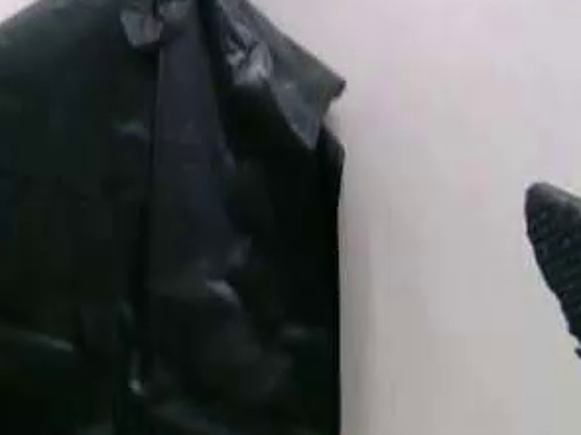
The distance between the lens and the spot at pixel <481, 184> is 40 cm.
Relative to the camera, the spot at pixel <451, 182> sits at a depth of 41 cm.
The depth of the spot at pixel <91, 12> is 44 cm.
